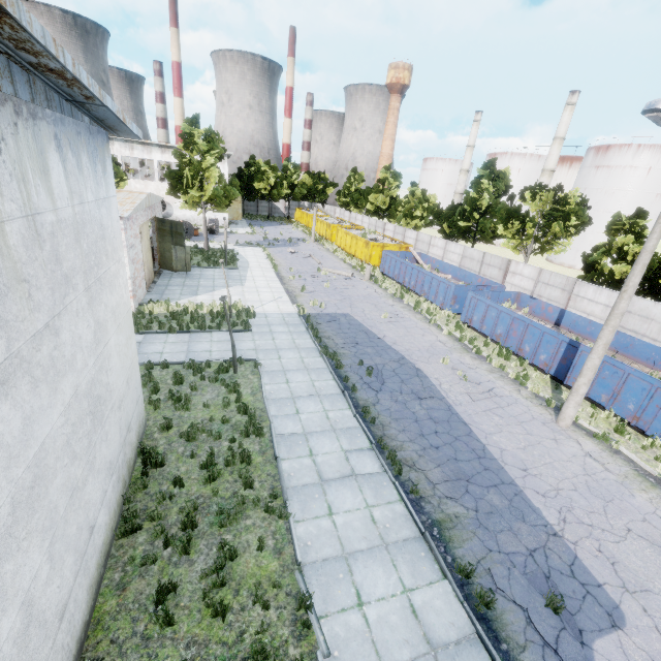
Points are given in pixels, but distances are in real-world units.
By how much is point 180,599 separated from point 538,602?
728 centimetres

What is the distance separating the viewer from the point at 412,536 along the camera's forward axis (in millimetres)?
7973

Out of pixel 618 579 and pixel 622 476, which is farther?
pixel 622 476

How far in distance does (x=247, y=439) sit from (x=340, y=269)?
82.5 feet

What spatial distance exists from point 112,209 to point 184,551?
758 cm

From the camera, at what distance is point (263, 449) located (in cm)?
997

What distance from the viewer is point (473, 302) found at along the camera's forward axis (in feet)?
69.6

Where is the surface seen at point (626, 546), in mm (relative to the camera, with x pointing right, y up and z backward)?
(7498, -5483, -8375)

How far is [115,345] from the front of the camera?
24.4 feet

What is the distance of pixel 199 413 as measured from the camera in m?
11.1

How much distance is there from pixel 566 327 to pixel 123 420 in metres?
22.6

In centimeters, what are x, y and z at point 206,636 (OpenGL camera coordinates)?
(-219, -539, -582)

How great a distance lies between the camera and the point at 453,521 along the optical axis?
27.8 ft

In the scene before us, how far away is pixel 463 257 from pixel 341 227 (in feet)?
60.6

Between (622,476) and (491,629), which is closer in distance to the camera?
(491,629)

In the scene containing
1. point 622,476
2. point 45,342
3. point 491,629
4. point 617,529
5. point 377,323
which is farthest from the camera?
point 377,323

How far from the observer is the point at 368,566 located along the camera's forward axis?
23.7 ft

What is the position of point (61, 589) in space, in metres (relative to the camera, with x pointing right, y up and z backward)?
(-3.91, -3.76, -4.80)

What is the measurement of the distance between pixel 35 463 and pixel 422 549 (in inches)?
302

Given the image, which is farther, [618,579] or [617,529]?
[617,529]

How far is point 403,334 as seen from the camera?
1953cm

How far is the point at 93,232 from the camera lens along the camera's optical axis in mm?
6277

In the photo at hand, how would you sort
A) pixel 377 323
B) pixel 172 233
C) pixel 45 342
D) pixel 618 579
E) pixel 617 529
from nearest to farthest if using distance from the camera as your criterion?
pixel 45 342, pixel 618 579, pixel 617 529, pixel 377 323, pixel 172 233
